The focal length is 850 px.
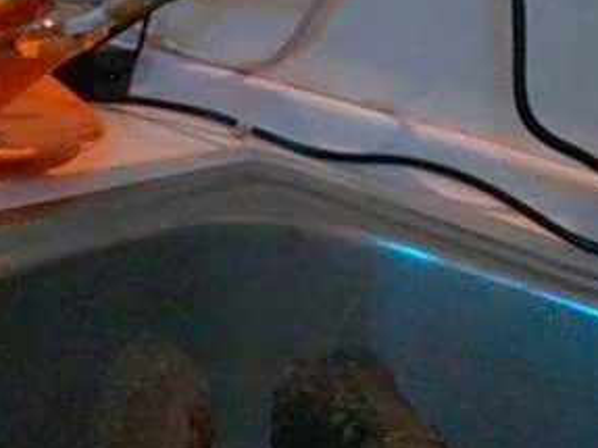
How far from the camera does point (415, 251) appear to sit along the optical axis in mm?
417

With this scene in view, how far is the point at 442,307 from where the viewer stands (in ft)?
1.350

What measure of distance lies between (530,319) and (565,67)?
142 millimetres

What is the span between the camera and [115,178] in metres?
0.413

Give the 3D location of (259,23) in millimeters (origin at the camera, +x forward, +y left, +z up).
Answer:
(532, 26, 122)

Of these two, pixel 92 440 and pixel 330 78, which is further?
pixel 330 78

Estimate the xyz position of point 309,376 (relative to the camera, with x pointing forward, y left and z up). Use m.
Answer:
(0.089, -0.001, -0.016)

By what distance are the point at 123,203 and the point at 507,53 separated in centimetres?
22.6

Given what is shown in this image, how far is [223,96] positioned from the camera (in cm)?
55.0

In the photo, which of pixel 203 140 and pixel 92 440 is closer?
pixel 92 440

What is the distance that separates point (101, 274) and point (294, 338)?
0.118m

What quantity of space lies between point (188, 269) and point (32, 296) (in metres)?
0.092

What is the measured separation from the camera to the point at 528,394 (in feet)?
1.315

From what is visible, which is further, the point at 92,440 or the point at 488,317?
the point at 488,317

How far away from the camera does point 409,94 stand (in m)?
0.507

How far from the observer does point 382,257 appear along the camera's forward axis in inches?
16.41

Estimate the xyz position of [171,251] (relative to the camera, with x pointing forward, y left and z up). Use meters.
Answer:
(0.372, 0.057, -0.012)

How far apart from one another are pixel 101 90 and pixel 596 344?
34.0 cm

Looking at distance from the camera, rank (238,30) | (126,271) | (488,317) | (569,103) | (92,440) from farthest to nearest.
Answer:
1. (238,30)
2. (569,103)
3. (488,317)
4. (126,271)
5. (92,440)

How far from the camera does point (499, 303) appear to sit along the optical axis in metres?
0.404

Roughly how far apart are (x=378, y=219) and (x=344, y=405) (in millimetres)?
356

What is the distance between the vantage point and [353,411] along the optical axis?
3.20 inches

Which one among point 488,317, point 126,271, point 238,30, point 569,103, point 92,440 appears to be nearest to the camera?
point 92,440
